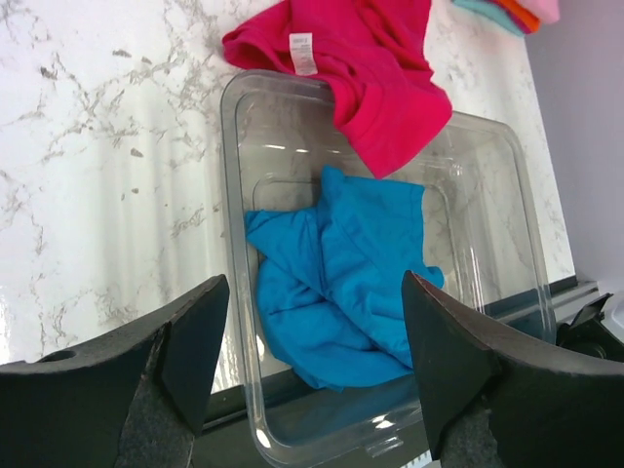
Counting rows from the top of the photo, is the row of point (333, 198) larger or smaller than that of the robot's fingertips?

smaller

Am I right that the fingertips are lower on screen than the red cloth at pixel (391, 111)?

yes

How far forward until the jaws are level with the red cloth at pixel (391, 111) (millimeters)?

241 mm

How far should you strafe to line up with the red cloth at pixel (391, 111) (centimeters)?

right: 7.2 cm

